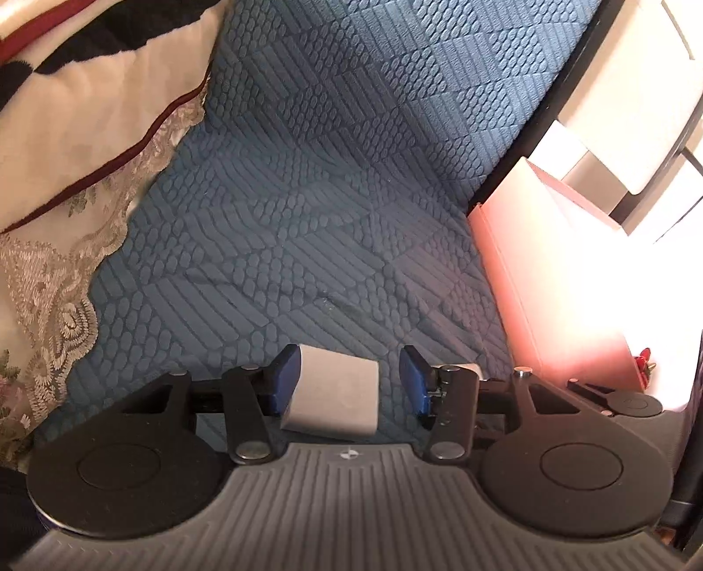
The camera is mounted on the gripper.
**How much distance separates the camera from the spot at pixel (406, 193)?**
Approximately 39.4 centimetres.

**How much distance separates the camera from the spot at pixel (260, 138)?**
Approximately 34.2 centimetres.

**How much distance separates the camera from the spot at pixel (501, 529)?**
Approximately 3.8 centimetres.

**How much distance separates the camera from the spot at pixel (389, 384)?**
Approximately 23.2 centimetres.

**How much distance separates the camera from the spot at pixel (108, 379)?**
Approximately 14.9 centimetres.

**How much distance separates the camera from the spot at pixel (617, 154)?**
Approximately 35.5 centimetres.

